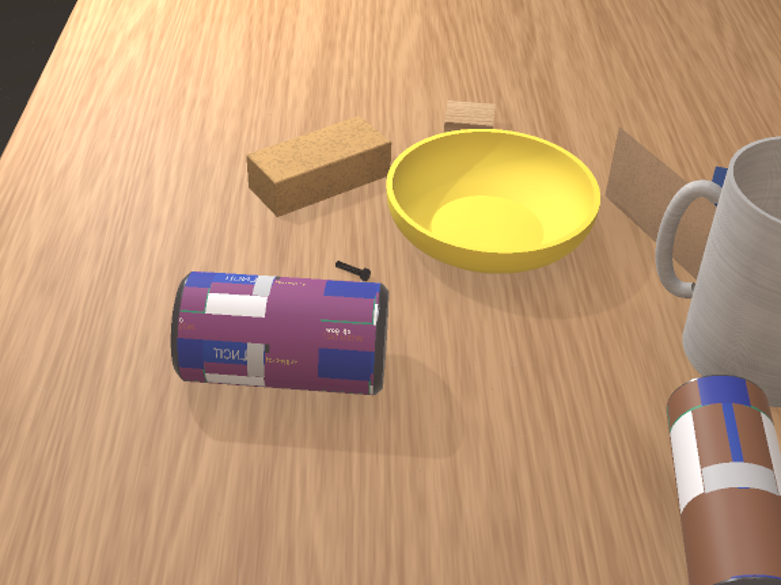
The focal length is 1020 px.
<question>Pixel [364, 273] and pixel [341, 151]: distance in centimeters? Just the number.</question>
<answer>11</answer>
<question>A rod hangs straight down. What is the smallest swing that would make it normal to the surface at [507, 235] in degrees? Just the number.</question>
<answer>0</answer>
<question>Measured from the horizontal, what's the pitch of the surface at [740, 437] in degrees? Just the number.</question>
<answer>0</answer>
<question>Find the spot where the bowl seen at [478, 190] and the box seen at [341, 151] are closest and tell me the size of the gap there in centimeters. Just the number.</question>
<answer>2</answer>
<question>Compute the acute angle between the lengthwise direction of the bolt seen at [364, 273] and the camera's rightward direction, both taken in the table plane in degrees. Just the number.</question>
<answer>28</answer>
